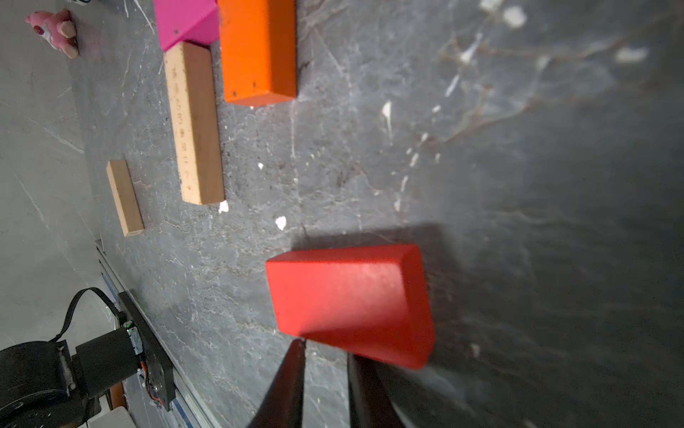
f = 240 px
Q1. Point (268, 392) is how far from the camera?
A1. 6.8 cm from the camera.

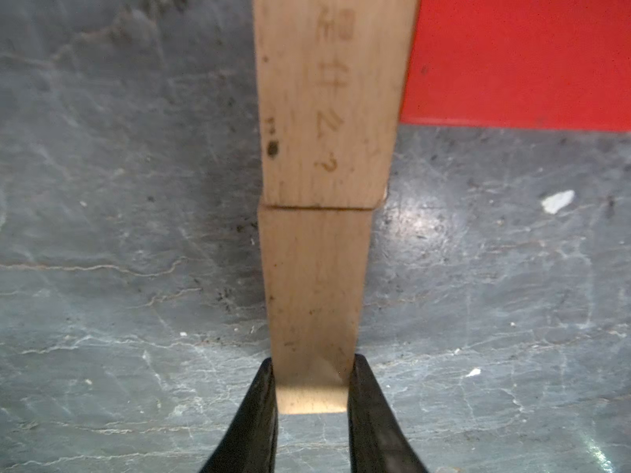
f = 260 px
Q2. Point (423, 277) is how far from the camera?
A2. 8.4 cm from the camera.

